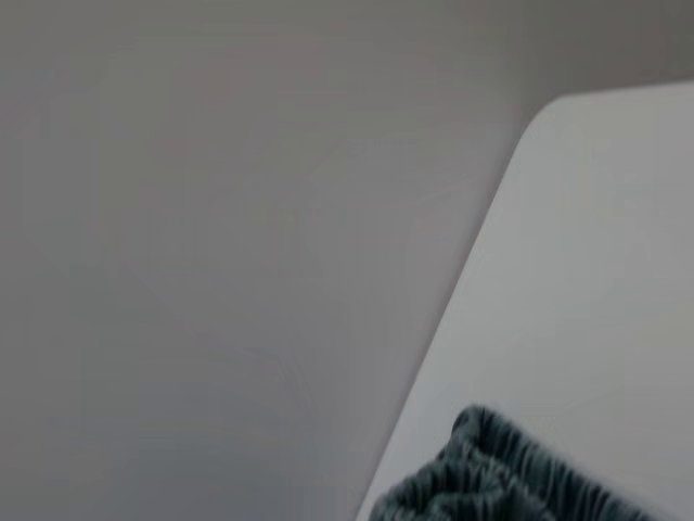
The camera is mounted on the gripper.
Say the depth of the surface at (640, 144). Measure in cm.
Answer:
28.1
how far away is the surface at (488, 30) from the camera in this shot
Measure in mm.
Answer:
370
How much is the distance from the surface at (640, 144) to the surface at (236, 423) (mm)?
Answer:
244
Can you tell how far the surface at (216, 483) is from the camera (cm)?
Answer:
36.3
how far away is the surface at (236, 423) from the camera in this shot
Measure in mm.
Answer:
360
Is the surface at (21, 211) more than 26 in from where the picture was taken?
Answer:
No
